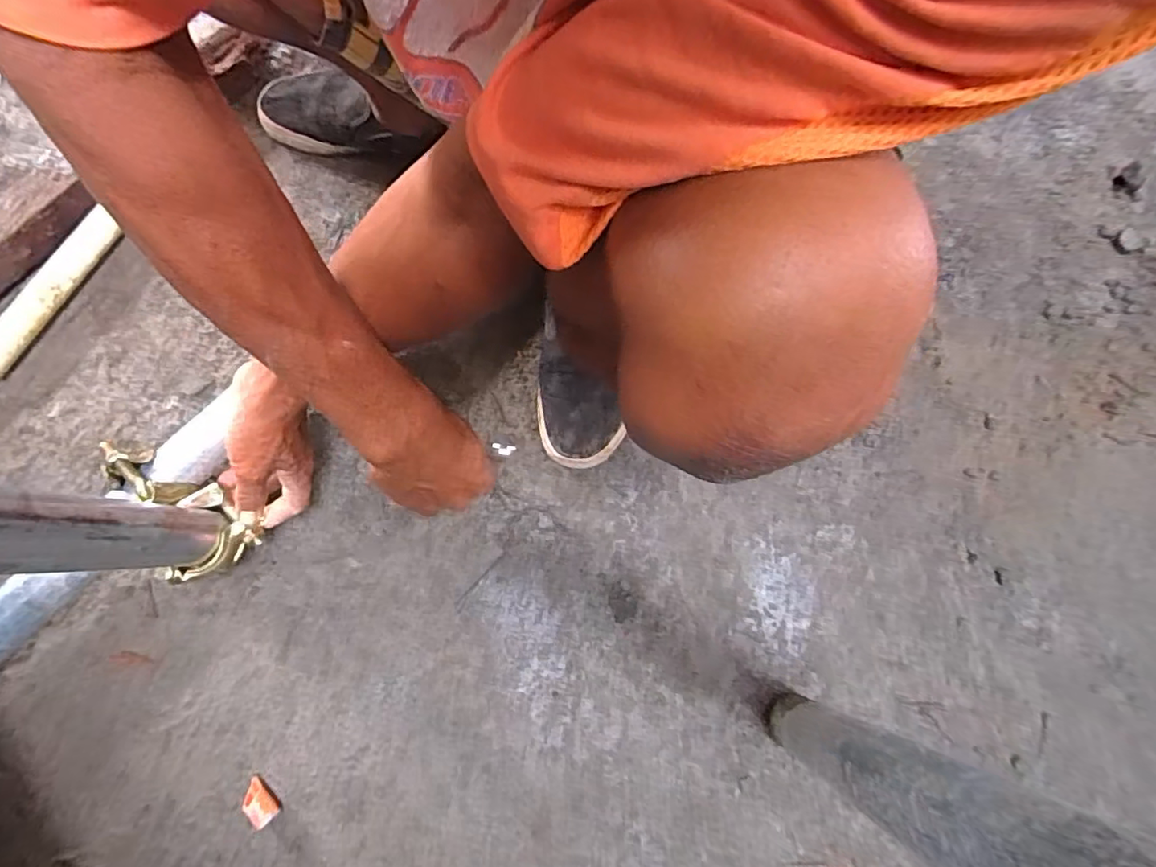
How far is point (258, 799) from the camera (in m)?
0.473
